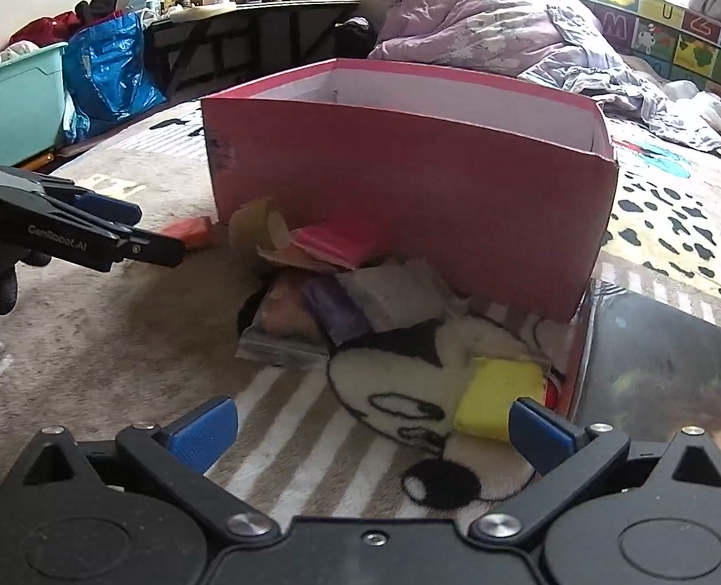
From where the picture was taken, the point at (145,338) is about 231 mm away.
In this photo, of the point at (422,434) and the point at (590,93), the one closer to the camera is the point at (422,434).
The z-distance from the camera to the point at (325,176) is 259 mm.
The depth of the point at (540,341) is 230 mm.
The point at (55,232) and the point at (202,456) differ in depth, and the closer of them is the point at (202,456).
